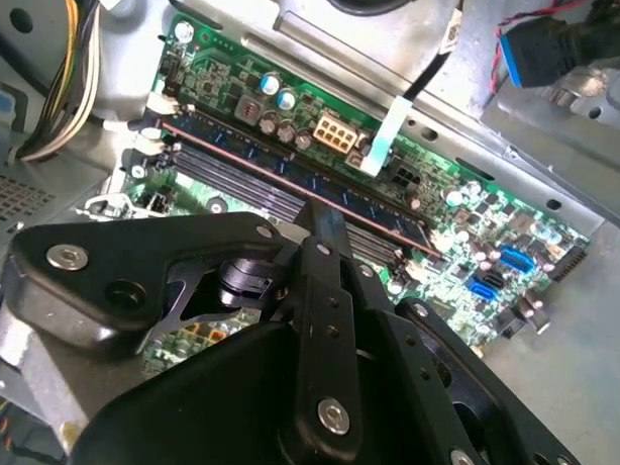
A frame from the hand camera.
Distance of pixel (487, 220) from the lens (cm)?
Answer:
Somewhere near 22 cm.
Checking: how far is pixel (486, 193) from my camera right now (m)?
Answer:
Estimated at 0.21 m.
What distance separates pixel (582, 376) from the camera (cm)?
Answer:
Approximately 20 cm.
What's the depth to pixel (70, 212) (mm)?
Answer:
Maybe 181 mm.
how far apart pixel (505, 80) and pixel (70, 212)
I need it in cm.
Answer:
Close to 21 cm.
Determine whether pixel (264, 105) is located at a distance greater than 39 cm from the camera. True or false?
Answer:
false
